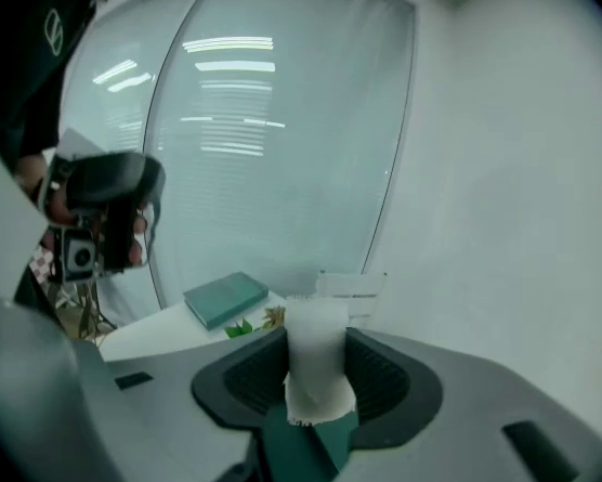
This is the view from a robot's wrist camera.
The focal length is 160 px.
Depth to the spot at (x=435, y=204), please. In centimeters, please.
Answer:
about 60.0 cm
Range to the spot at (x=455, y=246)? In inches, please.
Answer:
about 19.0 in
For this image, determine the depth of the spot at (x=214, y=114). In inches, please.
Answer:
about 20.3 in
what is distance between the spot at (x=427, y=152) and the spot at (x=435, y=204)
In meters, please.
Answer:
about 0.235 m
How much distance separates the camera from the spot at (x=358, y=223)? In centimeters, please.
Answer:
about 67.0 cm
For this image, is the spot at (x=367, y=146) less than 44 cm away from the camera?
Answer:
nope
